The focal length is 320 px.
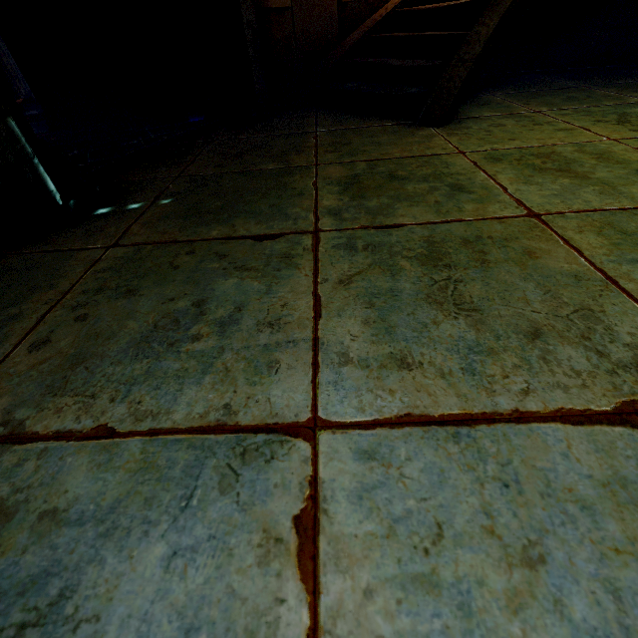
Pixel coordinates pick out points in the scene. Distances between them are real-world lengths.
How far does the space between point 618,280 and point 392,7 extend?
5.12 m

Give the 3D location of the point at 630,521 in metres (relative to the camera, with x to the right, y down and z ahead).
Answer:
(0.63, 0.41, 0.65)

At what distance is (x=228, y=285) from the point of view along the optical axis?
1.38 meters

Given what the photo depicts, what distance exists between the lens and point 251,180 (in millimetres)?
2355

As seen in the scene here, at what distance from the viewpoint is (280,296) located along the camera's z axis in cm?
129

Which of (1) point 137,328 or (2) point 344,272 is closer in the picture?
(1) point 137,328

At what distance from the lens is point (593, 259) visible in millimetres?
1312

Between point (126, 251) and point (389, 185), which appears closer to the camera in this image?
point (126, 251)

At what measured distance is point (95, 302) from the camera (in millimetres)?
1363

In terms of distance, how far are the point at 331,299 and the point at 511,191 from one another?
140 centimetres

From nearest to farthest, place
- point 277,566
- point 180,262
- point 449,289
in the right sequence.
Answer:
point 277,566 → point 449,289 → point 180,262

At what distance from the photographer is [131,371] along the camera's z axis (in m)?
1.06

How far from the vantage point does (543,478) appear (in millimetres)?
719

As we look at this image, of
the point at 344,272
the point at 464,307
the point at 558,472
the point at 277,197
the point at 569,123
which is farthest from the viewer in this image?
the point at 569,123

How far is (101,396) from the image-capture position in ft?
3.25

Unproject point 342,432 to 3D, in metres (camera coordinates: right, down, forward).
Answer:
(0.06, 0.30, 0.84)

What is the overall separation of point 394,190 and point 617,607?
1955 mm

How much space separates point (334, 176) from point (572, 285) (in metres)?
1.63

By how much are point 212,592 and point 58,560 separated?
0.35m

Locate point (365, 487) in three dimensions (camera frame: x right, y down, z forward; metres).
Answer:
(0.11, 0.39, 0.73)

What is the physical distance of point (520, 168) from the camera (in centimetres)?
212

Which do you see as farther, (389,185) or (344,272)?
(389,185)

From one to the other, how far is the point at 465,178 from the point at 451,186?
168mm
